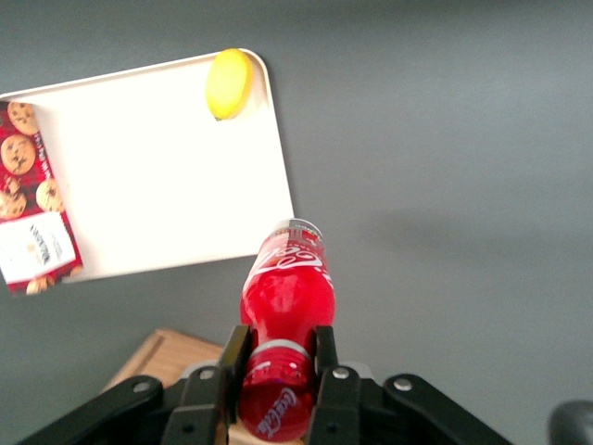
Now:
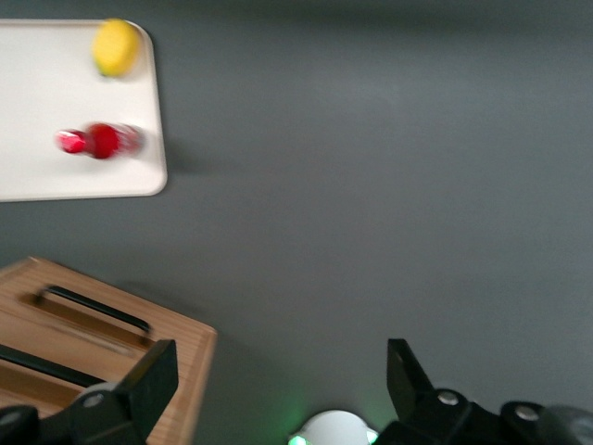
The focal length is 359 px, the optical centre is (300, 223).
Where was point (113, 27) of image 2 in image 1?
[227, 59]
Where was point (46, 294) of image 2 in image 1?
hidden
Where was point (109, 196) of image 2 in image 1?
[233, 256]
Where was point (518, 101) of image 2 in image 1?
out of view
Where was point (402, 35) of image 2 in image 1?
out of view
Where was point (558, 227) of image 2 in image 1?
out of view
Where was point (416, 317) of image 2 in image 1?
out of view
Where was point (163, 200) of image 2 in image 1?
hidden
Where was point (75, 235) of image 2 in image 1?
[199, 304]
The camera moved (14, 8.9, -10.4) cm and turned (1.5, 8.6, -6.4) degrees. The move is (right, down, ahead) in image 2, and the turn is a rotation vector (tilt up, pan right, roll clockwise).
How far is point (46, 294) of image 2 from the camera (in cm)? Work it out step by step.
Match in image 1: hidden, so can't triangulate
Depth by eye ≈ 50.5 cm
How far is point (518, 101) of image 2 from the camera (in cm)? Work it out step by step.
Match in image 1: out of view, so can't triangulate
Depth by eye ≈ 61.6 cm
